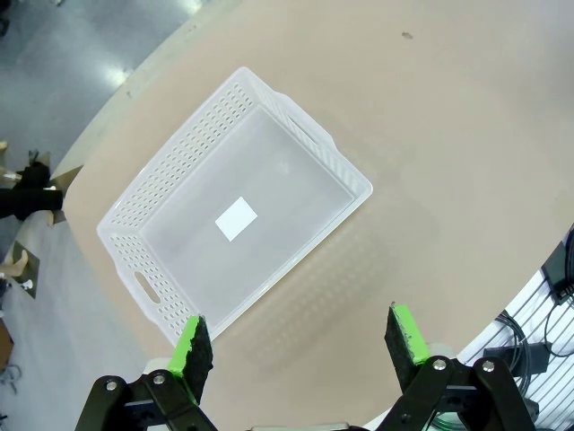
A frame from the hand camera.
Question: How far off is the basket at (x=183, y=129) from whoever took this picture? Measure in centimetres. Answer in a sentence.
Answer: The basket at (x=183, y=129) sits 36.2 centimetres from the camera.

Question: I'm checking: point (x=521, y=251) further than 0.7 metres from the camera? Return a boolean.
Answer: false

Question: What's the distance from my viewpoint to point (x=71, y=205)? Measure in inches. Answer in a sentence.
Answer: From the lens, point (x=71, y=205) is about 19.1 inches away.

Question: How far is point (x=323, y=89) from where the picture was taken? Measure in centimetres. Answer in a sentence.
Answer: In this image, the depth of point (x=323, y=89) is roughly 40.4 centimetres.

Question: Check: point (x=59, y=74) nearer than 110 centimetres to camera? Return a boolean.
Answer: false

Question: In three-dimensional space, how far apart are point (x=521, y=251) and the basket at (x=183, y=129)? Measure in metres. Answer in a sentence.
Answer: Measured in 3D, the distance from point (x=521, y=251) to the basket at (x=183, y=129) is 0.447 metres.

